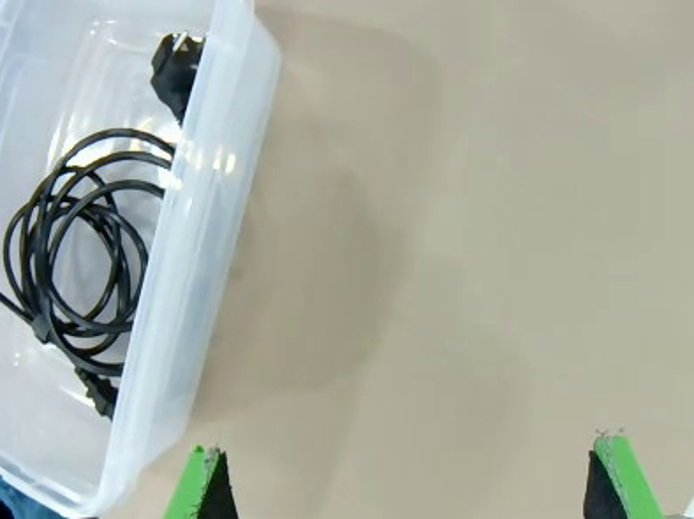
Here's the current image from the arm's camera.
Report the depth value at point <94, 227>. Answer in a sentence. Point <94, 227> appears at a camera distance of 43.0 cm.
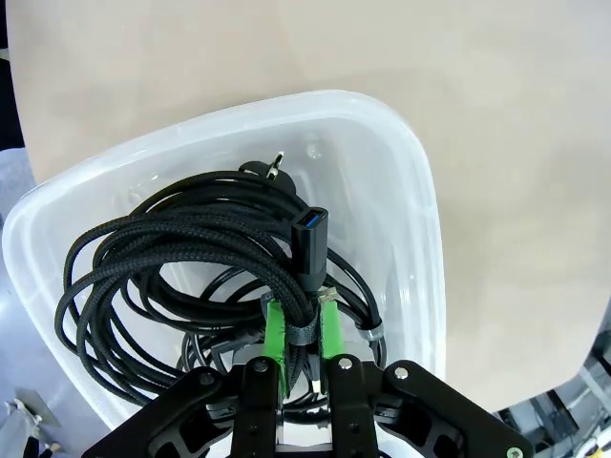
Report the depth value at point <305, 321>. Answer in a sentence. Point <305, 321> appears at a camera distance of 14.1 cm.
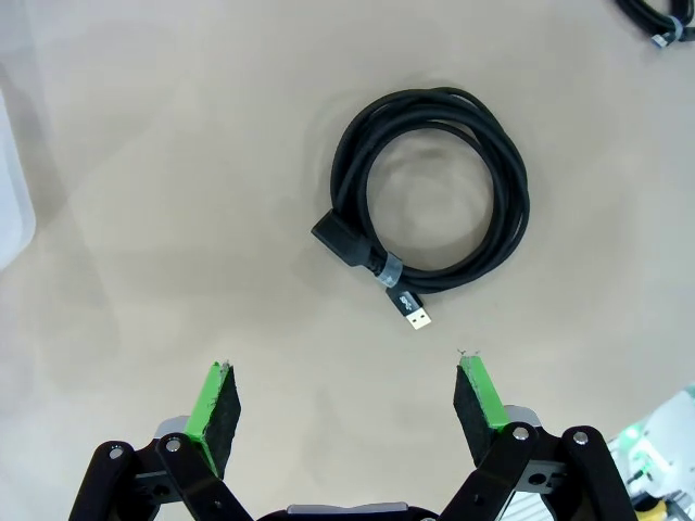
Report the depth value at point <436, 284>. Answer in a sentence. Point <436, 284> appears at a camera distance of 22.8 cm.
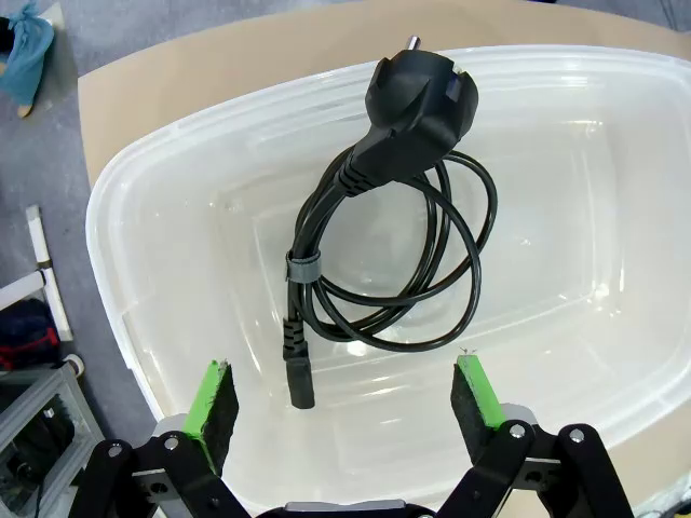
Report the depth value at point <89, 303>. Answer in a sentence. Point <89, 303> appears at a camera distance of 117.0 cm.
